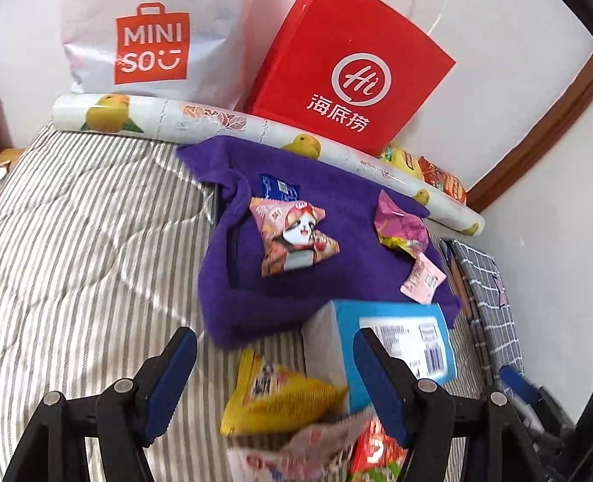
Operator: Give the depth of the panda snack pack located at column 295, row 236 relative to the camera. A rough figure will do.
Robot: 22 centimeters
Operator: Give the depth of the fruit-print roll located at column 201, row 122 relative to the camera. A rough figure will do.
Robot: 27 centimeters
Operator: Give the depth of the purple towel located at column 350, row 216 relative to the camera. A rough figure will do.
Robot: 37 centimeters
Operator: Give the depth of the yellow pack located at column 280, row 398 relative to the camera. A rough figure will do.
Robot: 15 centimeters
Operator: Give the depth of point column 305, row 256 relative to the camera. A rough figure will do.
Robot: 23 centimeters
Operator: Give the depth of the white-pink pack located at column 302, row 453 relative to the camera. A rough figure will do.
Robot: 15 centimeters
